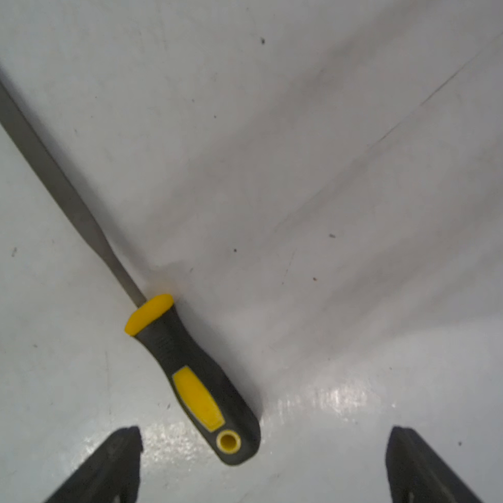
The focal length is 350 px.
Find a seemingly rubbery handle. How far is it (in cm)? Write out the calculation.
Location: (217, 410)
Endpoints: (142, 305), (252, 455)
Size in pixels = sqrt((252 - 142)**2 + (455 - 305)**2) = 186 px
Actual size ~ 5.9 cm
Distance from the camera = focal length * actual size / size in pixels = 350 * 5.9 / 186 = 11.1 cm
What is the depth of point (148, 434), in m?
0.130
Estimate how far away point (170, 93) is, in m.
0.108
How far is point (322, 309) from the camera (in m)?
0.120
